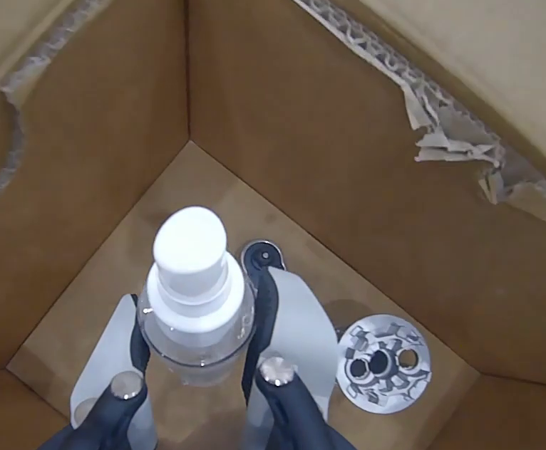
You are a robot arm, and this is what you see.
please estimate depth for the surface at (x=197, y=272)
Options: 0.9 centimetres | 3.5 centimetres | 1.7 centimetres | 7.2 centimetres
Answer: 7.2 centimetres
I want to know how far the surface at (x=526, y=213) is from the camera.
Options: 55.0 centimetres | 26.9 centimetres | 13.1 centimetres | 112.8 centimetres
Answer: 13.1 centimetres
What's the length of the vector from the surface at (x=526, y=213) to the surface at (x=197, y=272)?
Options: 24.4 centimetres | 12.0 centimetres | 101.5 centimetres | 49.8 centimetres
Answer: 12.0 centimetres
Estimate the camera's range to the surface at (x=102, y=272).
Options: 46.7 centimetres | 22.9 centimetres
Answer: 22.9 centimetres
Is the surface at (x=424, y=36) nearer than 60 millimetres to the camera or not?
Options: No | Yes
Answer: No
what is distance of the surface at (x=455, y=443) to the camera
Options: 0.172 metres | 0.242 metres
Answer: 0.242 metres
